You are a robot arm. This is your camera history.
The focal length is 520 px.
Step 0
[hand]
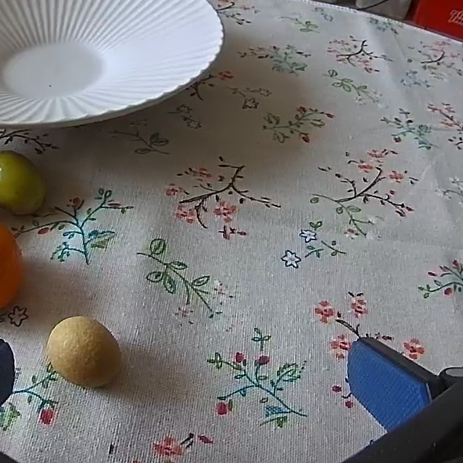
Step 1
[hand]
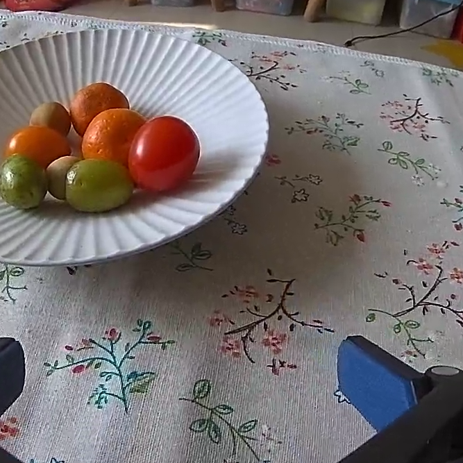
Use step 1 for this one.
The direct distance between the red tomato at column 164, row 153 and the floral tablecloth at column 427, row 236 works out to 15.3 centimetres.
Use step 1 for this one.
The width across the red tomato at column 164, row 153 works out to 3.3 centimetres.
